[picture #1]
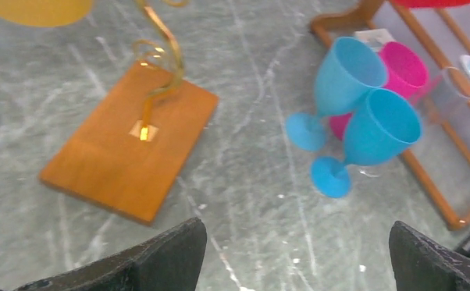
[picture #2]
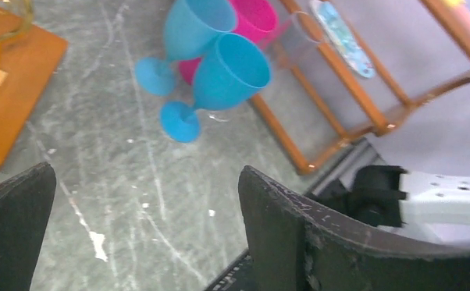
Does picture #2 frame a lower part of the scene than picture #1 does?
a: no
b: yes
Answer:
b: yes
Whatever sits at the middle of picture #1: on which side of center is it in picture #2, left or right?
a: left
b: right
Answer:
a: left
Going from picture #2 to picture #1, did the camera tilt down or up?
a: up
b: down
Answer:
a: up
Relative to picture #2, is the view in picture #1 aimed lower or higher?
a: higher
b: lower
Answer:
a: higher
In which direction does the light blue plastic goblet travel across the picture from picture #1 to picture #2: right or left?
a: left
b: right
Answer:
a: left
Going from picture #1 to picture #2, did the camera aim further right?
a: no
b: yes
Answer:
b: yes
